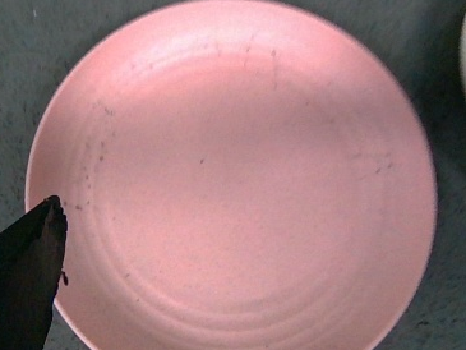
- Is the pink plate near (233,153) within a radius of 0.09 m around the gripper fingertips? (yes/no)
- No.
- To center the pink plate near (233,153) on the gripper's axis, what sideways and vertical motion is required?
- Left: 0.006 m, down: 0.110 m.
